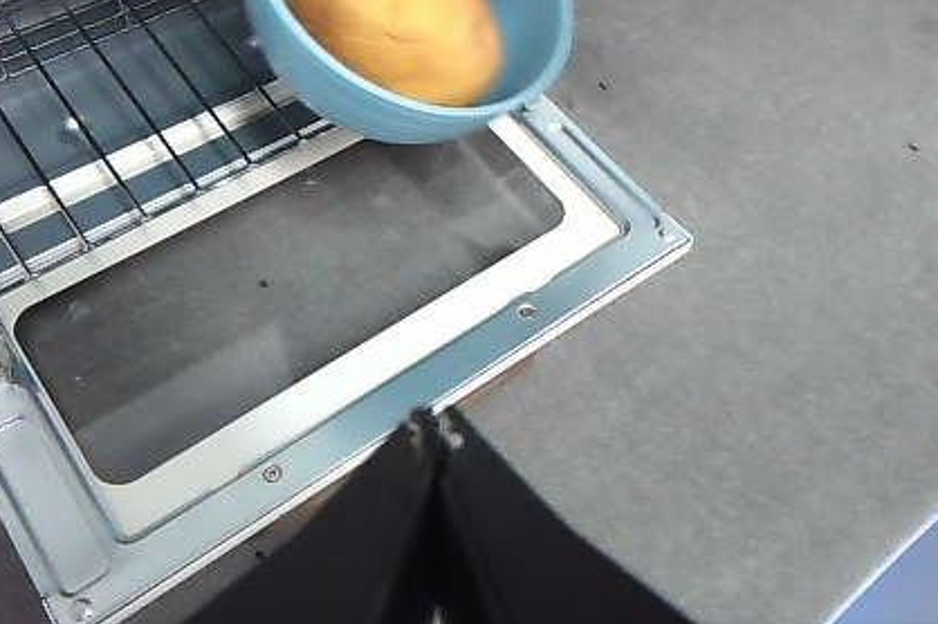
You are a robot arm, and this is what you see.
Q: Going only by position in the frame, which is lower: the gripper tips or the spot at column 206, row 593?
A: In the frame, the spot at column 206, row 593 appears lower than the gripper tips.
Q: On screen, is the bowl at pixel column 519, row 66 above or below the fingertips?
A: In the image, the bowl at pixel column 519, row 66 is above the fingertips.
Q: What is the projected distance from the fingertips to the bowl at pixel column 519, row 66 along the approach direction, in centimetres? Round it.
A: Estimated 31 centimetres.
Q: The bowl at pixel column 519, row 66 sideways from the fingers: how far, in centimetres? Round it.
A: Roughly 3 centimetres right.
